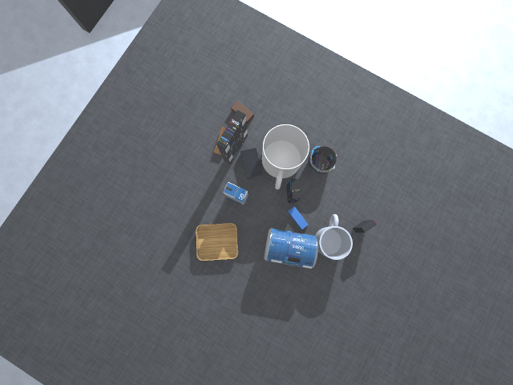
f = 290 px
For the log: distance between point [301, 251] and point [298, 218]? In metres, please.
About 0.097 m.

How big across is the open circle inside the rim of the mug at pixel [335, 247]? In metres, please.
About 0.065 m.

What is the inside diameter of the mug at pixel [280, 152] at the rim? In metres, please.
About 0.095 m.

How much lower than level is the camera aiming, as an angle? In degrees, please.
About 82°.

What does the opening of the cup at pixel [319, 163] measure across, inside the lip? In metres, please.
About 0.057 m.

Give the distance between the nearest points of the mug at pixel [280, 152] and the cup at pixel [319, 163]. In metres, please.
About 0.012 m.

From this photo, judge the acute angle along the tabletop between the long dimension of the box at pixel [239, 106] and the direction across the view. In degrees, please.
About 41°.

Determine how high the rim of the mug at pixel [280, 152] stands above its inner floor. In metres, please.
About 0.105 m.

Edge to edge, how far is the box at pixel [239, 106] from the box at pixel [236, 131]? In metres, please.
About 0.026 m.

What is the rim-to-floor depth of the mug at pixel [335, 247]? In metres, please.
About 0.065 m.

